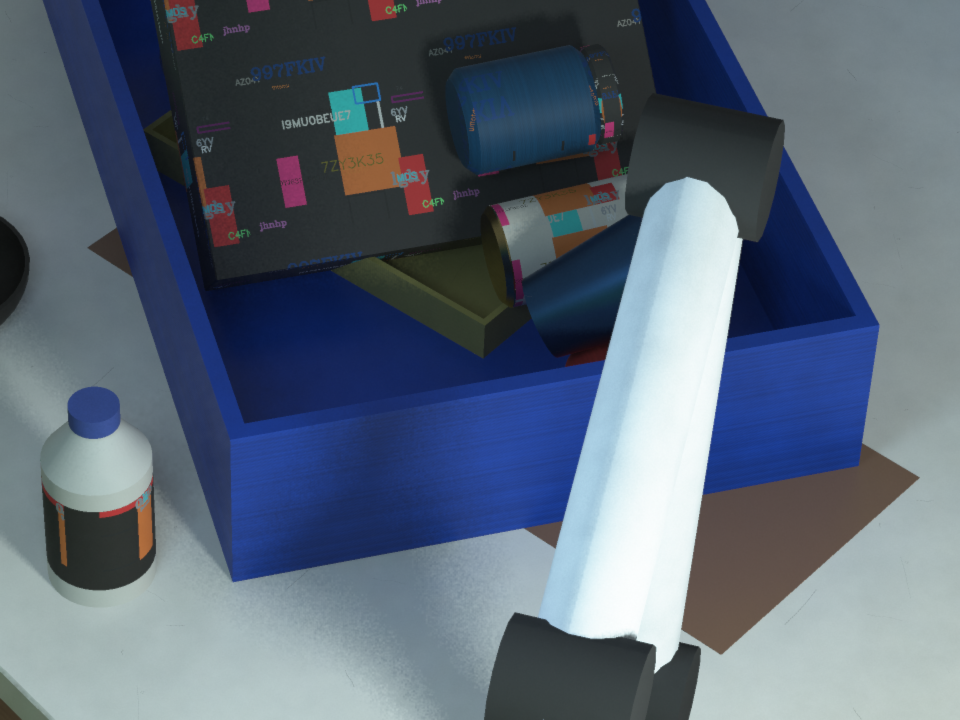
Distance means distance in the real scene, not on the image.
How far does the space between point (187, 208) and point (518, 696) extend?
86.6 cm

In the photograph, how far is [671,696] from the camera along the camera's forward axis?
1870 mm

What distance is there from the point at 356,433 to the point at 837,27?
63.5 centimetres

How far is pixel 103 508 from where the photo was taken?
2.106 m

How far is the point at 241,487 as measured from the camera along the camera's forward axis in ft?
6.980

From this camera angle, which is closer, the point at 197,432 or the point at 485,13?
the point at 197,432

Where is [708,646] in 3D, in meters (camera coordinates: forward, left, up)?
(2.156, -0.135, -0.170)

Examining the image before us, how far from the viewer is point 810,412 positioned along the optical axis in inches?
87.56

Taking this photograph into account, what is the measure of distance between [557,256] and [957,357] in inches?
10.82

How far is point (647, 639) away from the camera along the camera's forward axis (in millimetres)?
1863

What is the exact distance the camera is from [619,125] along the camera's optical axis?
2.314 metres

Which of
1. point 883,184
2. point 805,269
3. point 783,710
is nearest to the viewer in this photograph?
point 783,710

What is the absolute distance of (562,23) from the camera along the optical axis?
2376 mm

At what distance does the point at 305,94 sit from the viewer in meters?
2.335

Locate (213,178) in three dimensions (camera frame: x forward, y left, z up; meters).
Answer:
(2.316, 0.169, 0.115)

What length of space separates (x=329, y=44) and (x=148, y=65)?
230 mm

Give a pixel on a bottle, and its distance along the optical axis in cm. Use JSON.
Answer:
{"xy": [98, 504], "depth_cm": 210.3}

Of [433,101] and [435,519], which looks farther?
[433,101]
